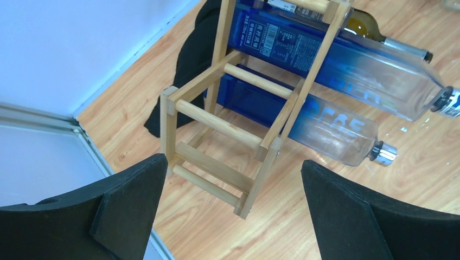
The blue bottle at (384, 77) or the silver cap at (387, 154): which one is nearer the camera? blue bottle
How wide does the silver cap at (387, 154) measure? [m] 0.024
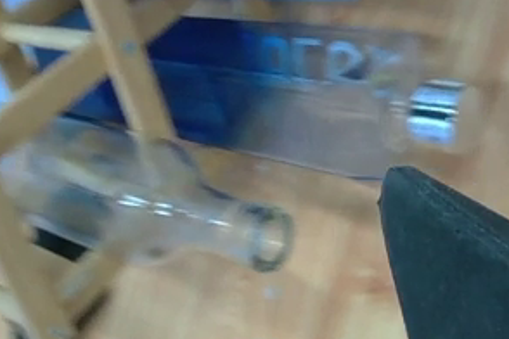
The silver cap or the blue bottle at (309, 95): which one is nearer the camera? silver cap
